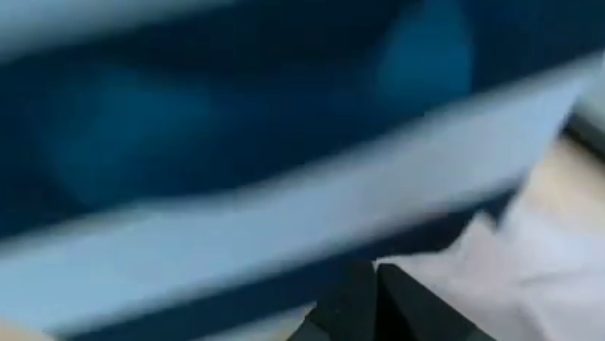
The surface at (354, 302) lies at a distance from the surface at (574, 129) of about 32.5 cm.
Comparing the surface at (581, 157) with the surface at (354, 302), the object at greater depth is the surface at (581, 157).
In the real scene, the surface at (519, 337) and the surface at (557, 238) are separated by 7.1 cm, point to point.
The distance from the camera to the surface at (548, 219) is 29.2 cm.
